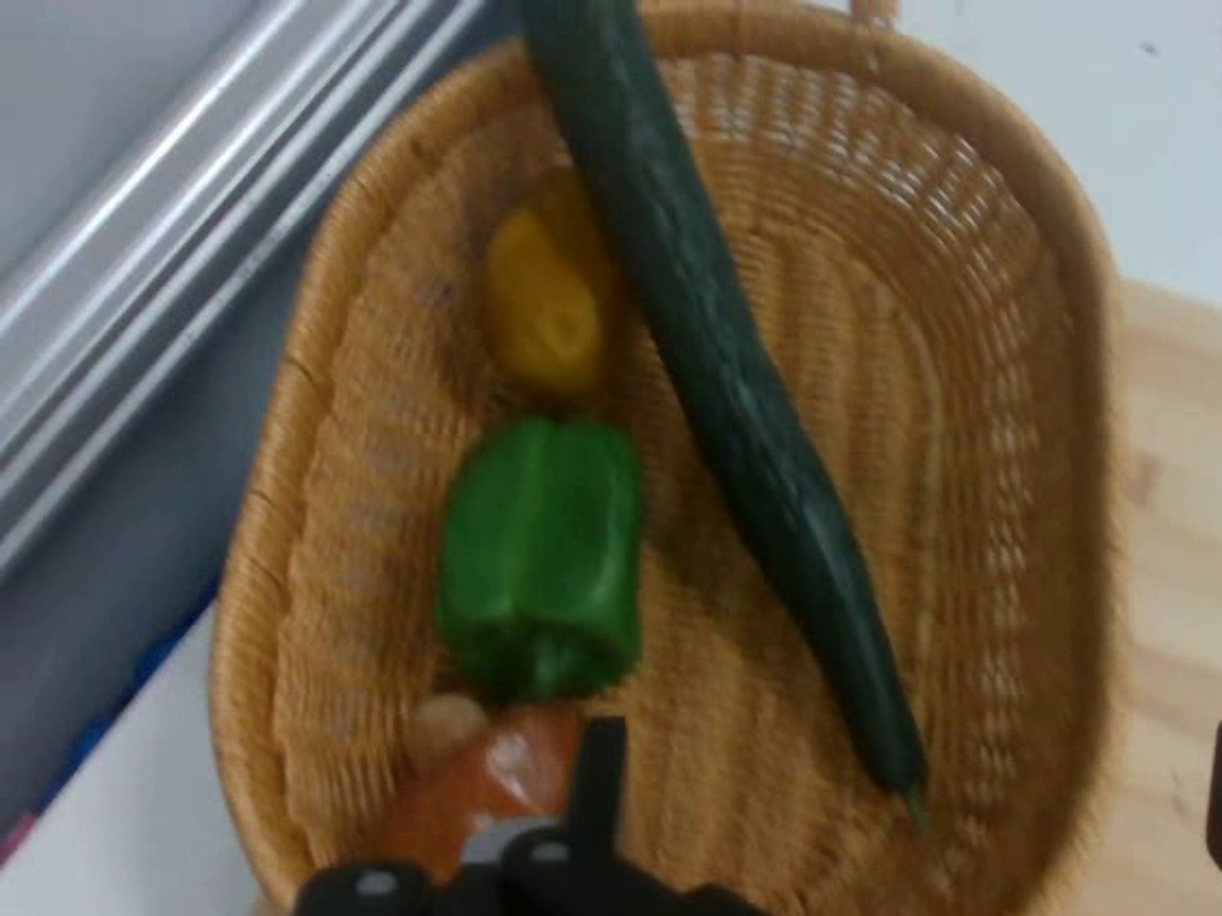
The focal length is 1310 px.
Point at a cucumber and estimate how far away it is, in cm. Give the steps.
Pixel: (739, 415)
Opposite edges: (687, 418), (781, 379)
Span in the image = √((781 - 687)² + (418 - 379)²) = 102 px
Real span ≈ 3.3 cm
Distance = focal length · real span / span in the image = 1310 · 3.3 / 102 = 42.4 cm
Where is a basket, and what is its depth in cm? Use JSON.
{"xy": [1077, 326], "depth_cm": 42.9}
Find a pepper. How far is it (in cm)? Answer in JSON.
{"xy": [541, 561], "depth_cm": 39.4}
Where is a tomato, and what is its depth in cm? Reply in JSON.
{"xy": [487, 784], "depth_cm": 37.2}
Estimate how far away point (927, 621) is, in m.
0.448
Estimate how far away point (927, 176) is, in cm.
48.2
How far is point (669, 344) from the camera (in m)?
0.426
